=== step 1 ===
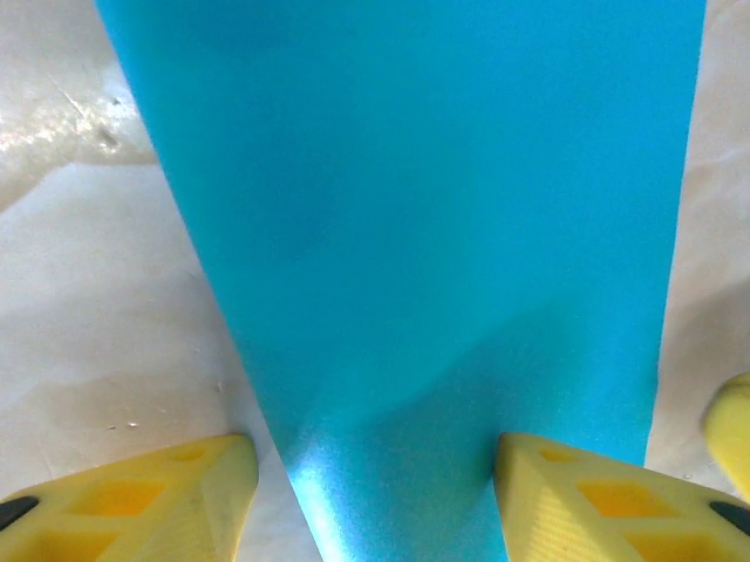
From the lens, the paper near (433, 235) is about 7.8 centimeters away.
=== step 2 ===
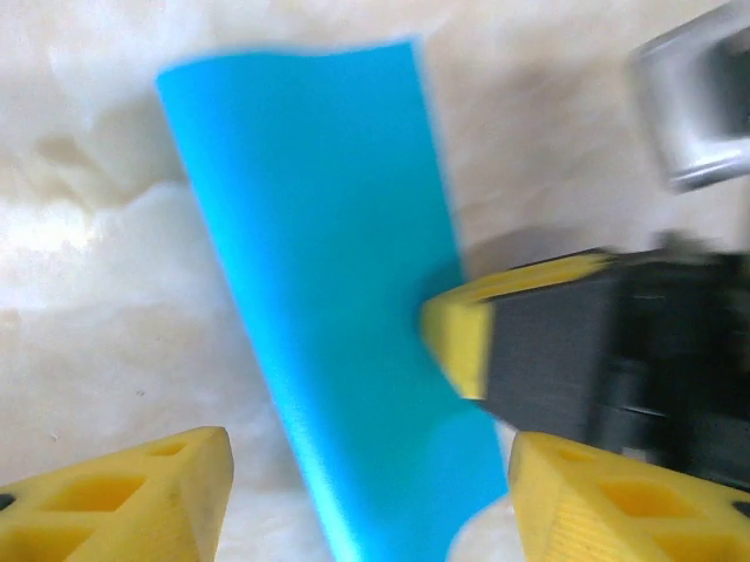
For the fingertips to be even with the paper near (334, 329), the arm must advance 6.5 centimeters.
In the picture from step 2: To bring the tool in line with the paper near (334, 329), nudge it left.
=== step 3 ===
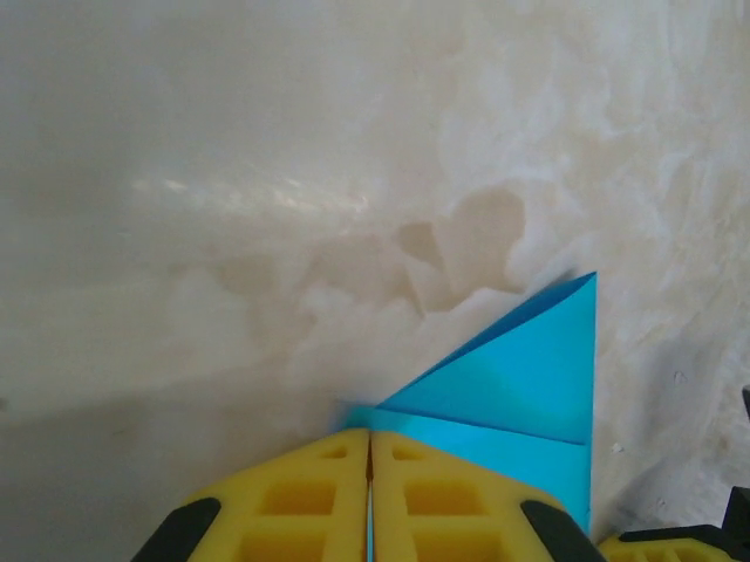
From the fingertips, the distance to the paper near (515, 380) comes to 5.1 centimeters.
